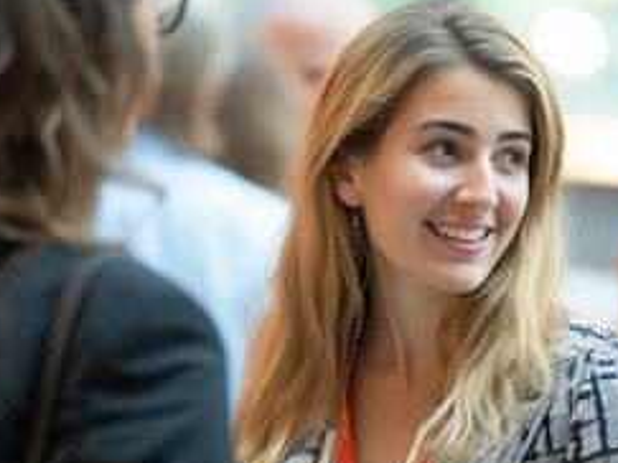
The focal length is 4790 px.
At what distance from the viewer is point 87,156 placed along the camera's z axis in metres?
4.05

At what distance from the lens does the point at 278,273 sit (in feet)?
19.9

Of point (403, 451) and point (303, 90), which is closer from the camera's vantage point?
point (403, 451)

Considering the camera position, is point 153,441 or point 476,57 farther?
point 476,57

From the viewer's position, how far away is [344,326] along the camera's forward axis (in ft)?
19.4

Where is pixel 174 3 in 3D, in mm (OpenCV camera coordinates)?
(-132, -224, 4716)

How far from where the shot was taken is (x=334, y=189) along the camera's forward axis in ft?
19.6

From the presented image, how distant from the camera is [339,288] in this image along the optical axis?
594 cm

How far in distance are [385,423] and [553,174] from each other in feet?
1.23

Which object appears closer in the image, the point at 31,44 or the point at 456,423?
the point at 31,44

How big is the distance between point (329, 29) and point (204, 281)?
319 cm

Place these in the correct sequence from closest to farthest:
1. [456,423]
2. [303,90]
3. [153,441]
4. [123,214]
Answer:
1. [153,441]
2. [456,423]
3. [123,214]
4. [303,90]

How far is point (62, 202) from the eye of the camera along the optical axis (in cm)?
407

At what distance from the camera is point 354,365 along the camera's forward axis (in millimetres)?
5923

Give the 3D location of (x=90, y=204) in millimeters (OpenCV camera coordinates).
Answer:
(-188, -23, 4126)

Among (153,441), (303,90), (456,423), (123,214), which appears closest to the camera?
(153,441)

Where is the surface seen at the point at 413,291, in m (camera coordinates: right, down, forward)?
(0.13, 0.07, 5.83)

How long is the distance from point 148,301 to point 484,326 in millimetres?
1696

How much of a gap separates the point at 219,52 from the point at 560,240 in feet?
13.1

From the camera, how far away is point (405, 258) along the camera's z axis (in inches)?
225

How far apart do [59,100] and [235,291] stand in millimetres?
5086

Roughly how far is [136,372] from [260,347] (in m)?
2.13

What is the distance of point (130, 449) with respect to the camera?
3920 mm
